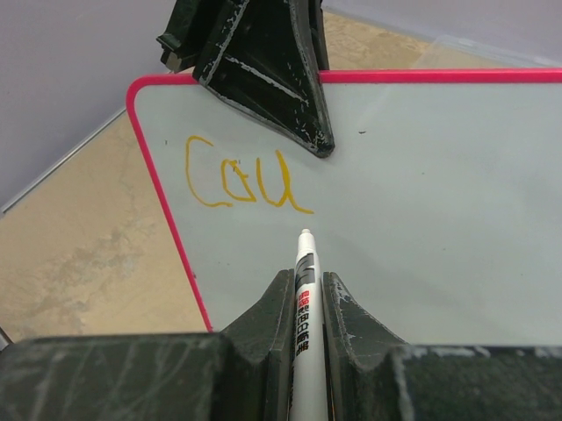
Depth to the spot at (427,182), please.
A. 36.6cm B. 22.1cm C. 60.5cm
B
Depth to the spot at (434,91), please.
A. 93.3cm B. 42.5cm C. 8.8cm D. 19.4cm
D
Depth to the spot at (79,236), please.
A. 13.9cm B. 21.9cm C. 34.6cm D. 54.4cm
D
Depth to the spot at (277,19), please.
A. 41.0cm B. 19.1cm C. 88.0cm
B
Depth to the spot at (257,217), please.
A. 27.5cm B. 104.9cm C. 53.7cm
A
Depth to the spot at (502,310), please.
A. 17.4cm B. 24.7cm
B
